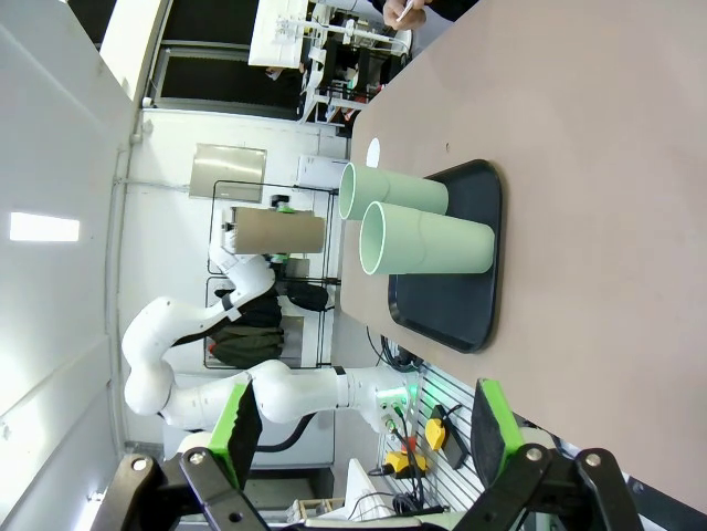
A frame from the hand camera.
The surface at (558,124) or the surface at (240,156): which one is nearer the camera?
surface at (558,124)
please estimate depth for the surface at (579,313)
[cm] A rough figure will do.
35
Can you tell how far the surface at (238,45) is from the camera, in cm? A rough figure will do.
399
Distance of the surface at (451,361) from the lens, in cm? A rough figure will do.
58
